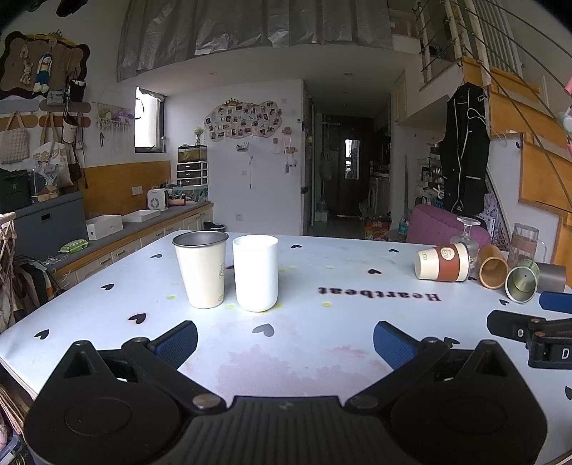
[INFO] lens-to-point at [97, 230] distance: 4.8 ft
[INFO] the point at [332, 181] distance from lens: 14.4 ft
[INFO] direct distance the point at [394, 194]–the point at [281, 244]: 8.0 ft
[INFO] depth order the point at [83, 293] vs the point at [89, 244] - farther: The point at [89, 244]
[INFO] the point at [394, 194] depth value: 8.8 ft
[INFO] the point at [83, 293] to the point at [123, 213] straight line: 7.3 ft
